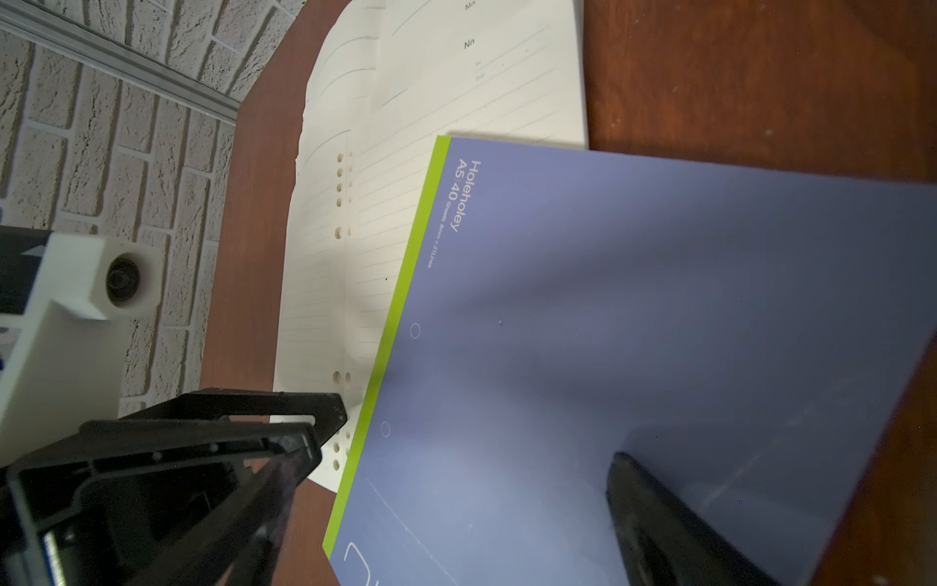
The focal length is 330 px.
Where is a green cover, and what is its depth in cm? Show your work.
Pixel: (440, 149)
Edges: (327, 556), (445, 136)
Apparent span = √((445 - 327)² + (556 - 136)²) = 436 px
Real span ≈ 22.8 cm
Distance = focal length × real span / apparent span = 330 × 22.8 / 436 = 17.3 cm
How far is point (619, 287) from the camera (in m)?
0.101
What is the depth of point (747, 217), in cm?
8.3
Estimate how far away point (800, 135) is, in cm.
7.9
